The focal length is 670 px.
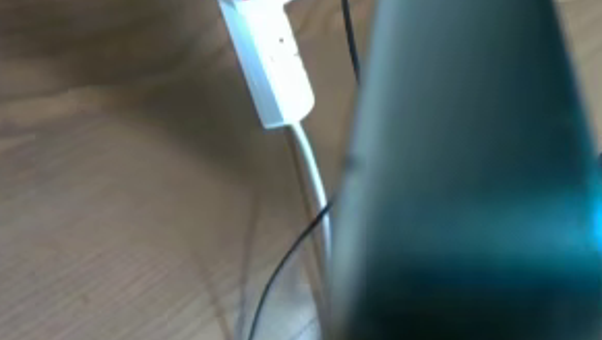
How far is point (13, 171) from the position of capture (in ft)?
1.368

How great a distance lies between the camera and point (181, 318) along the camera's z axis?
1.649 ft

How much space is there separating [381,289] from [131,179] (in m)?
0.456

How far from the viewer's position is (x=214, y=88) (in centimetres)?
55.9

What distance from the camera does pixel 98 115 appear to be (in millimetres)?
469

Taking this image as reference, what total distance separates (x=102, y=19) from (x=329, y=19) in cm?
29.5

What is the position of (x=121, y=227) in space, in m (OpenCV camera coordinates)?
(-0.113, 0.035, 0.472)

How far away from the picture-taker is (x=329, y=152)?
68.1 centimetres

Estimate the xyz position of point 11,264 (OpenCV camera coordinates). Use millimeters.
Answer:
(-154, 49, 411)

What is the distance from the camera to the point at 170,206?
508 mm

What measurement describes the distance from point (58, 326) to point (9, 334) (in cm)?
2.9

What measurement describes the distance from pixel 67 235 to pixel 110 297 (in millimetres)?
49

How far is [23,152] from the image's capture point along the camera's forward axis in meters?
0.424

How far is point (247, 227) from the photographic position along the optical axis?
1.868 ft

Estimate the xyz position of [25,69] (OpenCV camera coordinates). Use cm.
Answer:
(-15.9, -6.1, 43.1)

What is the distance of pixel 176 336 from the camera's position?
49.7cm

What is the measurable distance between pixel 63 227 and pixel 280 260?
0.675 feet
